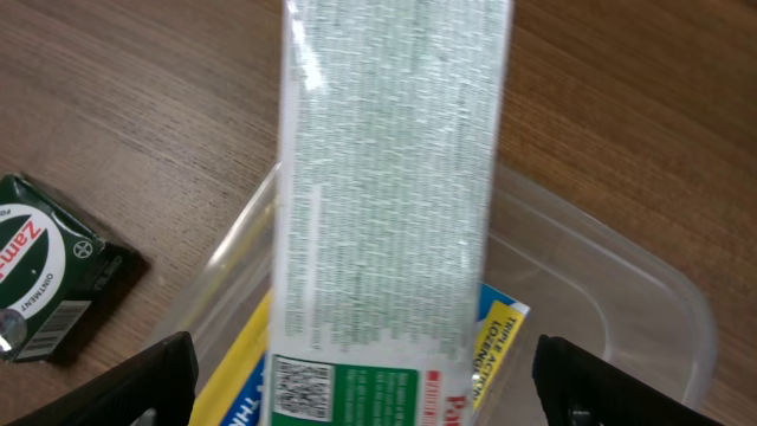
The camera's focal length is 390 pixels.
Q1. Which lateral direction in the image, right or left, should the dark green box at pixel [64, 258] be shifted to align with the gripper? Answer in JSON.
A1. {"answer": "right"}

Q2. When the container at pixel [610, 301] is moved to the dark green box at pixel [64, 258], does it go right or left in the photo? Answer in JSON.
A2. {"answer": "left"}

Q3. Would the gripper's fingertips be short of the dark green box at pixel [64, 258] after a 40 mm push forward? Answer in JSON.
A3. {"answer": true}

